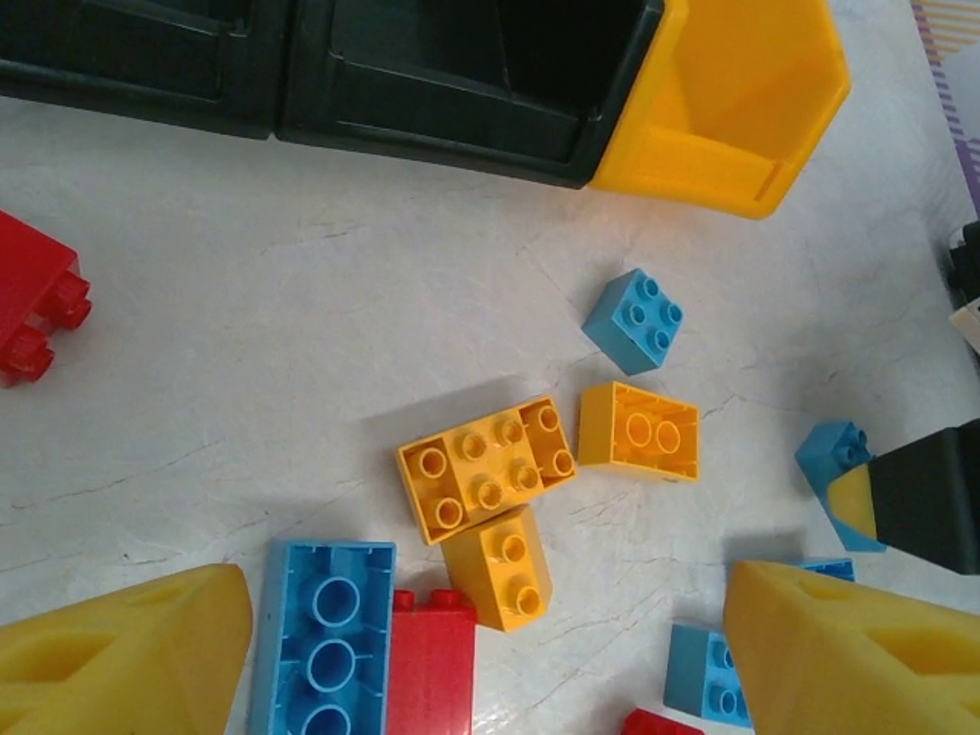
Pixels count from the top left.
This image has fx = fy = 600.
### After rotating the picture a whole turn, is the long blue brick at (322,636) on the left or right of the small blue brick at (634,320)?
left

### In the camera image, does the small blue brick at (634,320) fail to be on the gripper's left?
yes

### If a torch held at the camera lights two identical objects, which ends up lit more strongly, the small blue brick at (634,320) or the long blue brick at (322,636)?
the long blue brick

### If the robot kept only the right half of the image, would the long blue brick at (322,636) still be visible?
no

